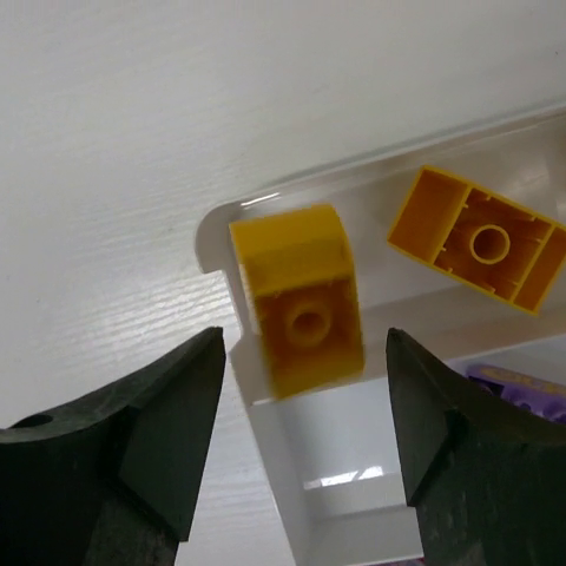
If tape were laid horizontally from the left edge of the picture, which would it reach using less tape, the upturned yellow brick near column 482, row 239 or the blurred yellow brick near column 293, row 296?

the blurred yellow brick

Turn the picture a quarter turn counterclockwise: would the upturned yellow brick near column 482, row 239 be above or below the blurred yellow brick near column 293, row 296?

above

